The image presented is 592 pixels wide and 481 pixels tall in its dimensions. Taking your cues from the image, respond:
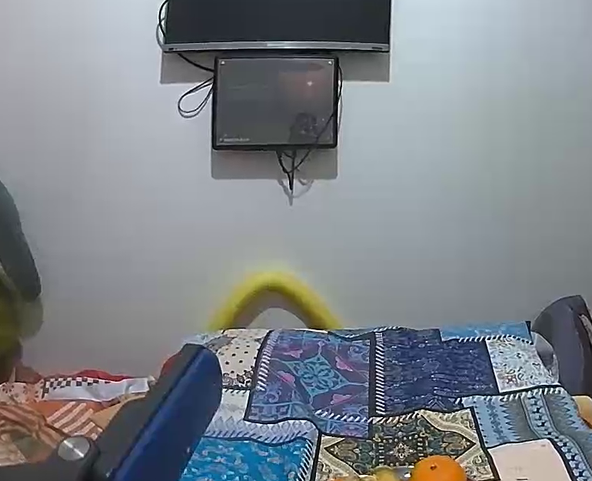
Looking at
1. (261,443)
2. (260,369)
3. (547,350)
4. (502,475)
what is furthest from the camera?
(547,350)

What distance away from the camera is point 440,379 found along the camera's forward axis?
2.490ft

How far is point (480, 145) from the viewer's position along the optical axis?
5.038 ft

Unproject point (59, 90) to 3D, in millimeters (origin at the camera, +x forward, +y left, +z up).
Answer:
(1456, 859, 489)

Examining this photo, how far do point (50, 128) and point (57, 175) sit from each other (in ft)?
0.534

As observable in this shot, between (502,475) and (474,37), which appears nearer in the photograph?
(502,475)

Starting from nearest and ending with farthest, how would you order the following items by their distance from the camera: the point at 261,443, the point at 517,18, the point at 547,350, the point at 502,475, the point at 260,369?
the point at 502,475 < the point at 261,443 < the point at 260,369 < the point at 547,350 < the point at 517,18

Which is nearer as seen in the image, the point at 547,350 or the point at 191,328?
the point at 547,350

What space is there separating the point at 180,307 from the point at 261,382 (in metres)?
0.941

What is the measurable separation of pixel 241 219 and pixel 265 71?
1.584 feet

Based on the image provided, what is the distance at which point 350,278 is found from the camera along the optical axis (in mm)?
1621

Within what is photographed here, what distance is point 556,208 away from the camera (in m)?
1.591

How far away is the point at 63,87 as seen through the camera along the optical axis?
4.773ft

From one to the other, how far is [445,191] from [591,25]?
3.011 ft

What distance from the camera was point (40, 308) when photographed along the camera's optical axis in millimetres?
1606

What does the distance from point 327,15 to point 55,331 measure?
1.476 metres

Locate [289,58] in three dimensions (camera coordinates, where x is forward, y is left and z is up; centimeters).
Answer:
(139.2, 3.8, 55.4)

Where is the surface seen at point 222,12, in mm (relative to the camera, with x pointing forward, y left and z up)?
(1359, 263, 697)

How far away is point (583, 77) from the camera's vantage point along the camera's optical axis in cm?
148.5

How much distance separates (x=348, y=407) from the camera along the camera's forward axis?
72.5 cm

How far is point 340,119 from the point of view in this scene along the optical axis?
150.9 cm

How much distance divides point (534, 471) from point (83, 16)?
5.757ft

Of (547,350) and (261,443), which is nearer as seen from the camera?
(261,443)
